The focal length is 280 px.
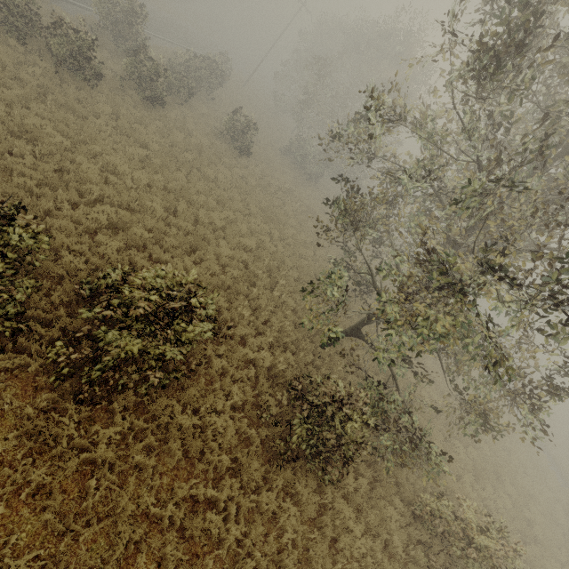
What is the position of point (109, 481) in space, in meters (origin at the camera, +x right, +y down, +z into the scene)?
(-3.19, 3.59, 5.19)

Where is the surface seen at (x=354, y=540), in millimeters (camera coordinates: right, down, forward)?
(1796, 6600, 7320)

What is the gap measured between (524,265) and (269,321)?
8547 mm

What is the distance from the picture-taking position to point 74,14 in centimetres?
1848

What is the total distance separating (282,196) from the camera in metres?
20.9

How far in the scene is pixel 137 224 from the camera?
9.48 meters

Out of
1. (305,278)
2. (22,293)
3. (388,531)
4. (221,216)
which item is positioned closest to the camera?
(22,293)

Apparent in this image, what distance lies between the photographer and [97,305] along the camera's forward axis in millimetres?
6516

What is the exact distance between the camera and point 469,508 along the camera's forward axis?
28.8ft

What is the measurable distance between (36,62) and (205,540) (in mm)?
18475

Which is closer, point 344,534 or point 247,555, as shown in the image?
point 247,555

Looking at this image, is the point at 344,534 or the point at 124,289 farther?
the point at 344,534

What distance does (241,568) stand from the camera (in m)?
5.71

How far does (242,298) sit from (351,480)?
21.3 ft

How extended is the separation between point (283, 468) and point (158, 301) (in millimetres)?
5236

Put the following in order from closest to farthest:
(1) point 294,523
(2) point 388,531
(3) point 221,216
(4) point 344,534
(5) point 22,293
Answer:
(5) point 22,293 < (1) point 294,523 < (4) point 344,534 < (2) point 388,531 < (3) point 221,216

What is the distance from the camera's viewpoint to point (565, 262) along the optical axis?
3625 millimetres

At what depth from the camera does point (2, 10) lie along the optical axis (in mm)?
11031

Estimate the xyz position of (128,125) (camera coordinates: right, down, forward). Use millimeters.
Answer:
(-7288, -7413, 13289)

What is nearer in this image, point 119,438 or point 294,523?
point 119,438
